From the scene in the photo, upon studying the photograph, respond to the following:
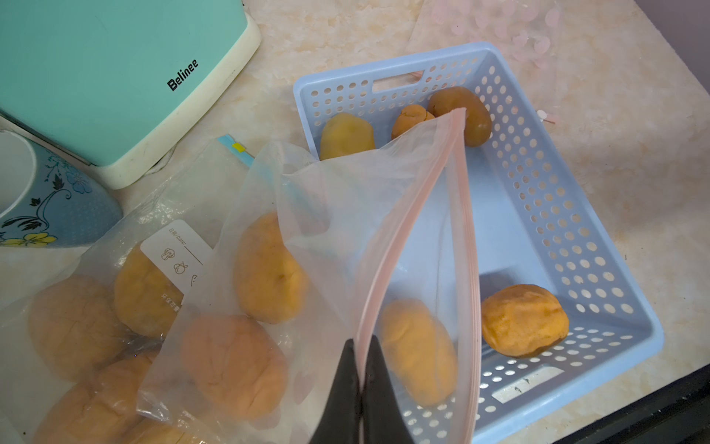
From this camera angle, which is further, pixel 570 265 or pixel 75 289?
pixel 570 265

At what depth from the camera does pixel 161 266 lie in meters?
0.218

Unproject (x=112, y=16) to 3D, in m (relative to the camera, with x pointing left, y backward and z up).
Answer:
(0.200, -0.202, 0.150)

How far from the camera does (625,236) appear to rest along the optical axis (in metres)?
0.340

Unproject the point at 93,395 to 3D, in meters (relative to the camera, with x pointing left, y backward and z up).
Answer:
(0.192, -0.180, -0.124)

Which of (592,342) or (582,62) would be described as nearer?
(592,342)

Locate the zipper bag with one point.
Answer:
(383, 215)

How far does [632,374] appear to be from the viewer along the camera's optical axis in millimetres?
286

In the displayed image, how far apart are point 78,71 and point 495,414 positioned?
419 millimetres

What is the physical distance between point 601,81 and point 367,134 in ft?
1.460

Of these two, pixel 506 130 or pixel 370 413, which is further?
pixel 506 130

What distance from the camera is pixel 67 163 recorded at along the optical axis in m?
0.217

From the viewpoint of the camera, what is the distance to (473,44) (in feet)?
0.998

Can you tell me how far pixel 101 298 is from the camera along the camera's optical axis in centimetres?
21.2

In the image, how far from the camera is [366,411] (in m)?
0.065

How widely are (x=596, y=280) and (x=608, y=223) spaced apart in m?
0.143

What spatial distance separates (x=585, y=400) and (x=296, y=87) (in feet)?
1.459

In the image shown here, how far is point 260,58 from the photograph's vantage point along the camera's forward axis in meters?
0.364
